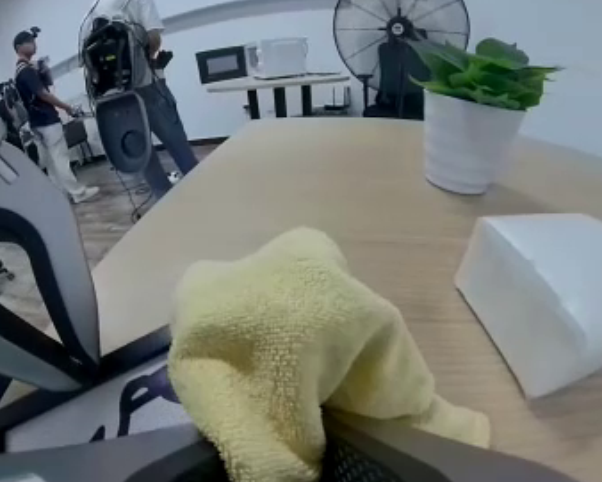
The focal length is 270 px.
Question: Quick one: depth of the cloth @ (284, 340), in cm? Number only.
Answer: 7.4

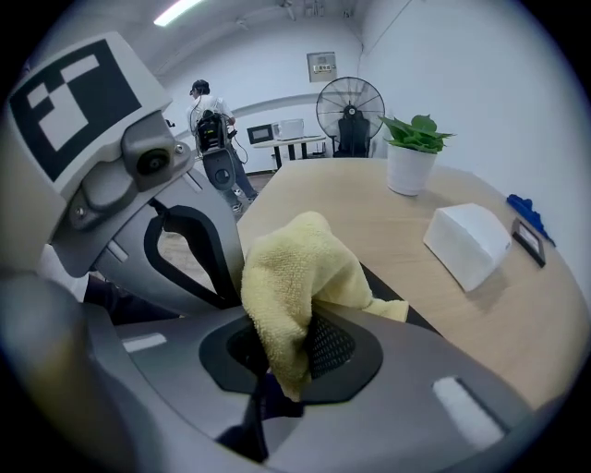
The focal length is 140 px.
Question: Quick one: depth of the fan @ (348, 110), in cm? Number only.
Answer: 141.6

